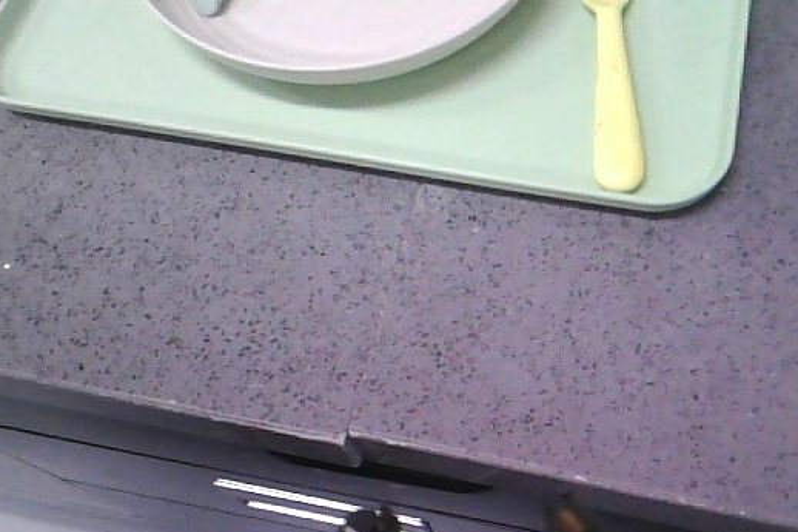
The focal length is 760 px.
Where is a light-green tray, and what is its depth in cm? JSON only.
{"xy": [498, 114], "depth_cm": 36.7}
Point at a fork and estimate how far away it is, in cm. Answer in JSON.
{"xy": [618, 153], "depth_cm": 34.7}
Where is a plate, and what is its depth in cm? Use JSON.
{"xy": [318, 42], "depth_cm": 38.8}
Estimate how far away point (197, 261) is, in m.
0.348
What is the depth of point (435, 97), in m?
0.372
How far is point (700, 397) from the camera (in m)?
0.308
